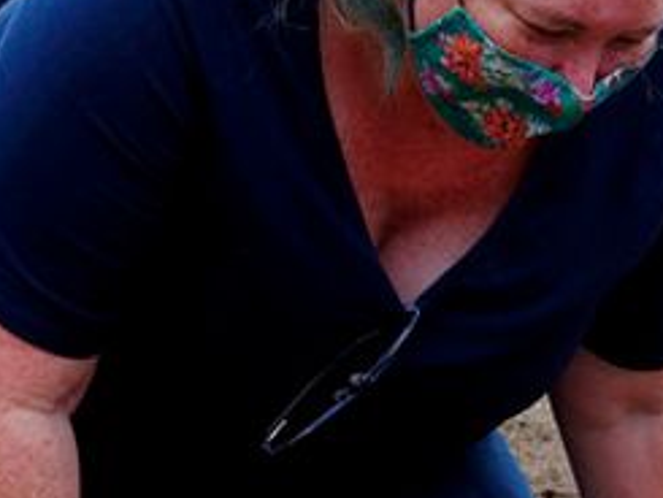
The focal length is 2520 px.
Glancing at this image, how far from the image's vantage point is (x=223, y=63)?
198 cm

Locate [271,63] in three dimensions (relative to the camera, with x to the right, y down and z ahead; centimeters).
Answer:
(-5, -15, 200)

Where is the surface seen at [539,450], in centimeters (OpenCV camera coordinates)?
(31, 30, 377)

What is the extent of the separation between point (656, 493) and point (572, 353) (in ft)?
0.55

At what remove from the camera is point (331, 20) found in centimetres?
201

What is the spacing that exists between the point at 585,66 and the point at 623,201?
257 mm

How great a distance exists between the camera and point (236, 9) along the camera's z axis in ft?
6.51

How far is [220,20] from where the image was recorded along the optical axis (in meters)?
1.98

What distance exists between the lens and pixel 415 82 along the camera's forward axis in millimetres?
2001

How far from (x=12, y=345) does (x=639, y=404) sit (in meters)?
0.61

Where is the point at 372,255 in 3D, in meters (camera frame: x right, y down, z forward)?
(0.03, 0.01, 2.04)

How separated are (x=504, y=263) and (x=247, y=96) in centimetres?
27

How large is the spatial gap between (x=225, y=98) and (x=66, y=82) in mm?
126

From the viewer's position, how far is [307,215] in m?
2.03

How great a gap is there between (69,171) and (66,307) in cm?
11

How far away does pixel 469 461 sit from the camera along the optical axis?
2.53 meters

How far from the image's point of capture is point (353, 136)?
204 centimetres

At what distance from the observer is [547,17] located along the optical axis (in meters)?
1.83
